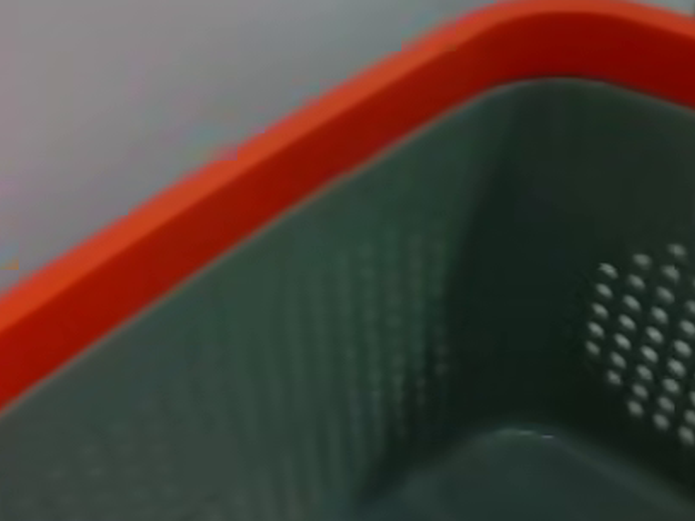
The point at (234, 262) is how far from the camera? Roughly 27.6cm
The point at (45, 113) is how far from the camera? Roughly 26.0cm
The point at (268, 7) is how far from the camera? Roughly 30.1cm
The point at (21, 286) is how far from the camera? Roughly 23.9cm
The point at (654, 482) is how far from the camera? Roughly 40.5cm
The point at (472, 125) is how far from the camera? Roughly 31.9cm
